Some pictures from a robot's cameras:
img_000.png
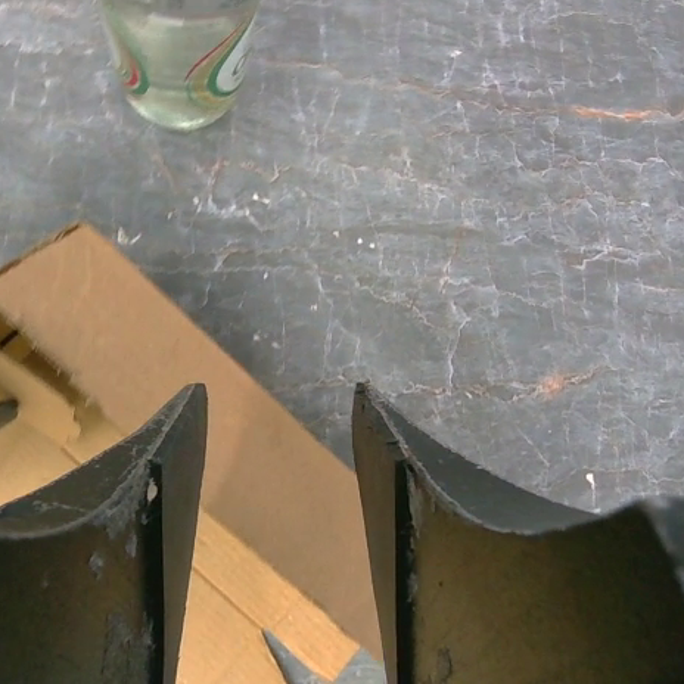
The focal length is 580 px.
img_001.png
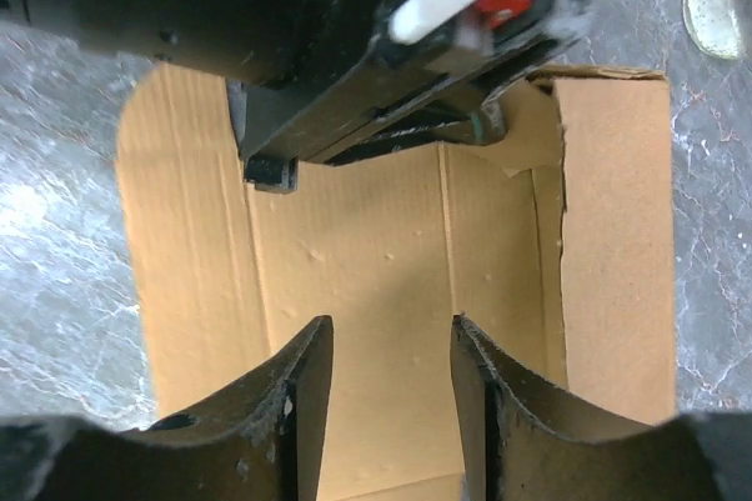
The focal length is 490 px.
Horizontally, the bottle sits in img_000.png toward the left.
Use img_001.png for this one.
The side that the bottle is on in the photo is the right.
